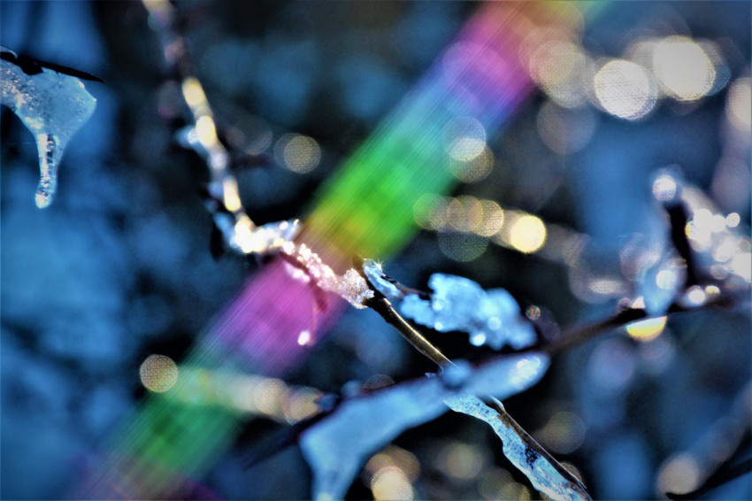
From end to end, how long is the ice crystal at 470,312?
about 0.031 metres

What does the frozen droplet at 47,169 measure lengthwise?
about 0.014 metres

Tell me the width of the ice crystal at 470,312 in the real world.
about 0.010 metres

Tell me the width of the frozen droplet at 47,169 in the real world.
about 0.003 metres

